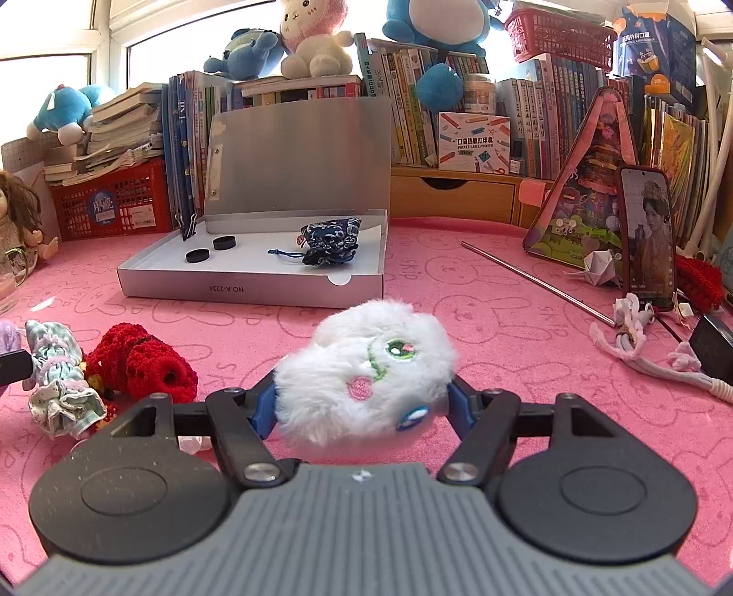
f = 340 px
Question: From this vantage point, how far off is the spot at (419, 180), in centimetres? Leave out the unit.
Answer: 50.8

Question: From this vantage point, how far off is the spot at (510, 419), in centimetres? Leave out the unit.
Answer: 7.7

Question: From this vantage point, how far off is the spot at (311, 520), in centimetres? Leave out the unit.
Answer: 4.4

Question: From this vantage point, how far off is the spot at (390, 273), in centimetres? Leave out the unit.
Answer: 37.2

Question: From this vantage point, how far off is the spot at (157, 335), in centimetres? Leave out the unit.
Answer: 26.0

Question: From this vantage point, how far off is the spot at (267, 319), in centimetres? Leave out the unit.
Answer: 28.7

